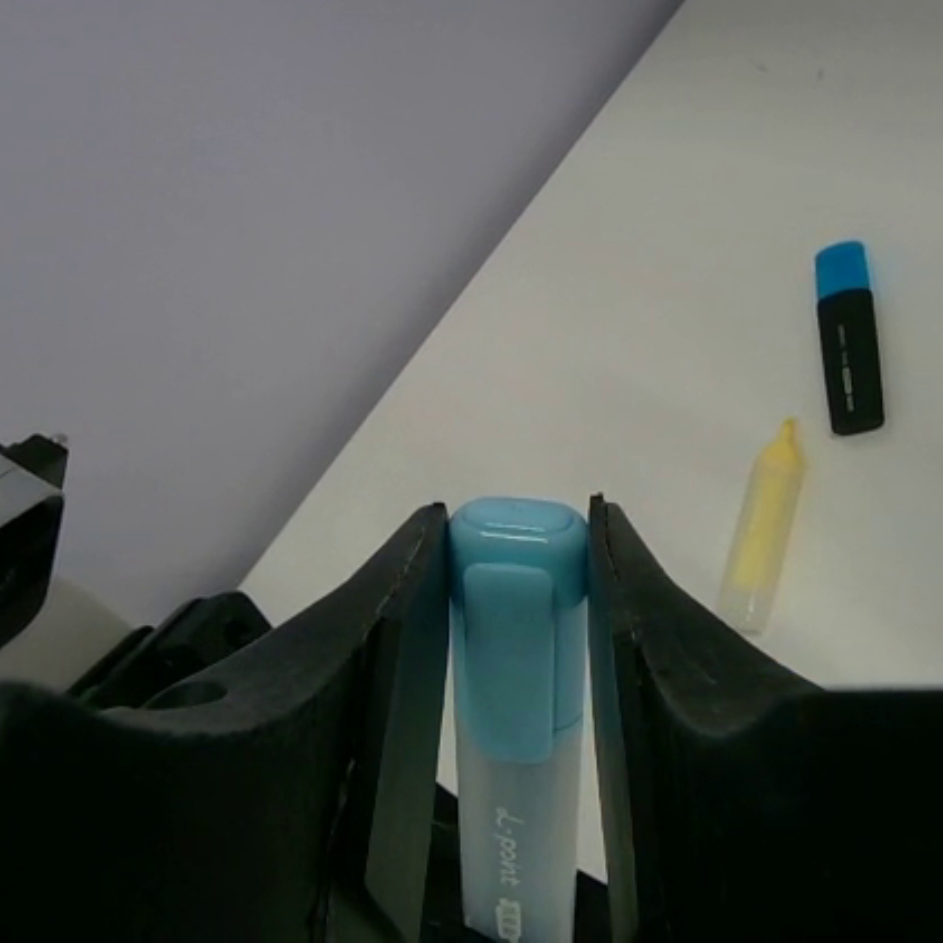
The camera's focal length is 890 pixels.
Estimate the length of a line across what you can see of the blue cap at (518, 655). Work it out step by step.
Physical size ≈ 4.5 cm
Opposite edges: (518, 499), (518, 760)
Size in pixels = 760 − 499 = 261 px
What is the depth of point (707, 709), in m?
0.068
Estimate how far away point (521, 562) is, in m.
0.134
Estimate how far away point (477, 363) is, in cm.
59.6
